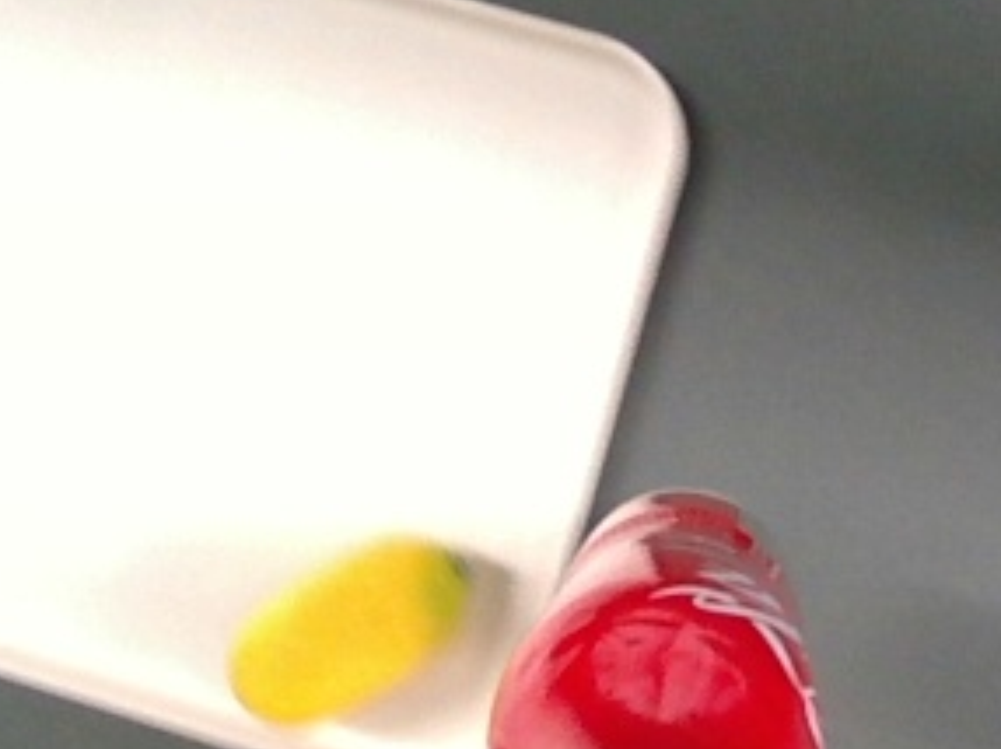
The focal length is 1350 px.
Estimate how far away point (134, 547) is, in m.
0.478
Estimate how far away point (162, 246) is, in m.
0.468
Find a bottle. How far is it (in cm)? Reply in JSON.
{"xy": [652, 733], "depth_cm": 18.3}
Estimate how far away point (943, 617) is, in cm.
46.0
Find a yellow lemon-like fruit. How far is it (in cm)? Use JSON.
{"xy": [334, 642], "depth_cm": 42.8}
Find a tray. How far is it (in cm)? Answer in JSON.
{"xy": [54, 260], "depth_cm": 47.1}
